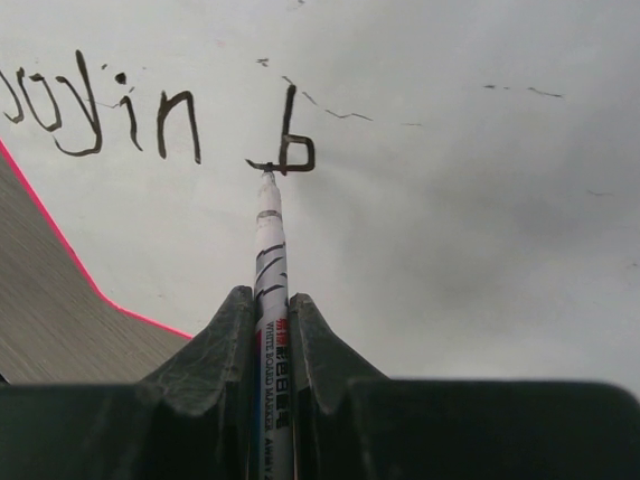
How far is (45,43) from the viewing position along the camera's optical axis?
0.196 meters

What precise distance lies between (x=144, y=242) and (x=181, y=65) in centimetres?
14.1

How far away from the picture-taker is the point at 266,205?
160mm

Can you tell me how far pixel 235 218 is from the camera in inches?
9.38

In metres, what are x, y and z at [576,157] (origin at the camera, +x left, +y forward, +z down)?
(-0.078, 0.154, -0.025)

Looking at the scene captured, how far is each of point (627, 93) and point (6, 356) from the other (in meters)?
0.536

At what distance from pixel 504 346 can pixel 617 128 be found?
121 millimetres

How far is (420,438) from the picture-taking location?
3.5 cm

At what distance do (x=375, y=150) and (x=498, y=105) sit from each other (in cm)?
4.4

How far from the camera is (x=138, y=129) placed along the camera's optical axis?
0.215m

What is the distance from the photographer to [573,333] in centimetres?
21.0

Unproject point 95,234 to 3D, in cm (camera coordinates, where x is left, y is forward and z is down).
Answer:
(14.9, 31.0, -0.4)

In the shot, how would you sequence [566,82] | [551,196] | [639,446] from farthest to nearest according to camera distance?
[551,196] > [566,82] > [639,446]

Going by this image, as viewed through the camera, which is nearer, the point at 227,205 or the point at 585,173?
the point at 585,173

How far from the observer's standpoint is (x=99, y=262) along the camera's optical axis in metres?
0.338

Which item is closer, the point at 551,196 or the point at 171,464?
the point at 171,464

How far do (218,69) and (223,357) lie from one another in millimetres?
121

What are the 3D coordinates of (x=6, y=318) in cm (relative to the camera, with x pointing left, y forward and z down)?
(31.6, 46.1, 7.9)

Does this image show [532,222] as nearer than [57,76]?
Yes

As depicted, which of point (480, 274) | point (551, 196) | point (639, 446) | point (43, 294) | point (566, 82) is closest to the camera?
point (639, 446)

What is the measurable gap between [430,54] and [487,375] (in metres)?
0.174

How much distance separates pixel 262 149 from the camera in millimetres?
196

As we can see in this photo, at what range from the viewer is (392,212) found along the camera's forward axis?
19.6 centimetres
